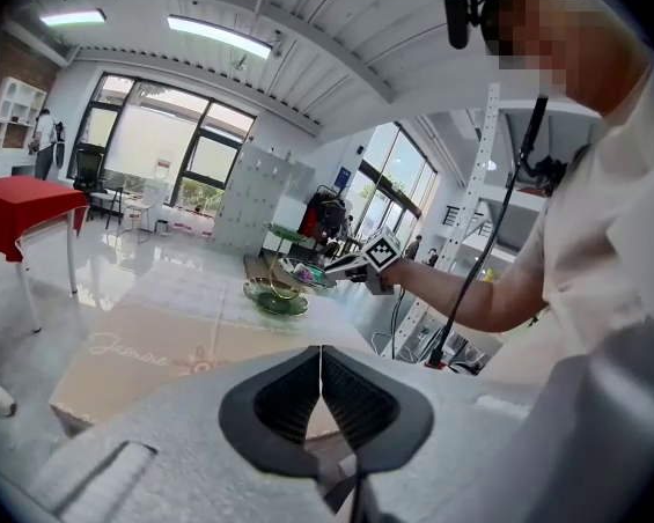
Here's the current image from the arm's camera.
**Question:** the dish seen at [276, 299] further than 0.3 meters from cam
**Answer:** Yes.

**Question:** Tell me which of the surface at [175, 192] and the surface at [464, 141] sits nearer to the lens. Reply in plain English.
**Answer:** Looking at the surface at [175, 192] and the surface at [464, 141], what sits nearer the lens is the surface at [175, 192].

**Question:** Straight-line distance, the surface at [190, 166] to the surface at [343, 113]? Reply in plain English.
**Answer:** Between the surface at [190, 166] and the surface at [343, 113], the distance is 2.88 meters.

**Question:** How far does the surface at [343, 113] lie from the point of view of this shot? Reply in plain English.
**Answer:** The z-distance from the camera to the surface at [343, 113] is 2.29 meters.

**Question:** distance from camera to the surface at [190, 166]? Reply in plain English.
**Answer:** In camera coordinates, the surface at [190, 166] has a depth of 2.53 meters.

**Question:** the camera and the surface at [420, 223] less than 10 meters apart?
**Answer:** Yes.

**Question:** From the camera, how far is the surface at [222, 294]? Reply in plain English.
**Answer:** The depth of the surface at [222, 294] is 0.54 meters.

